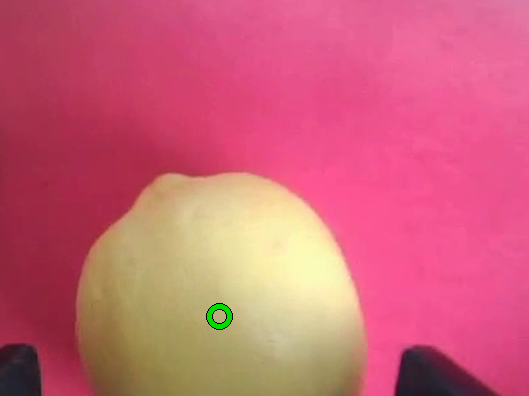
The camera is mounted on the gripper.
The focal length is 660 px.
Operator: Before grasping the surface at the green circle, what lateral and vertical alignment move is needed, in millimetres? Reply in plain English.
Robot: For a straight-on approach to the surface at the green circle, shift the end effector 1 mm left and 19 mm up.
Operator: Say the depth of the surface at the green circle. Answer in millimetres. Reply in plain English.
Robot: The camera is separated from the surface at the green circle by 108 mm.
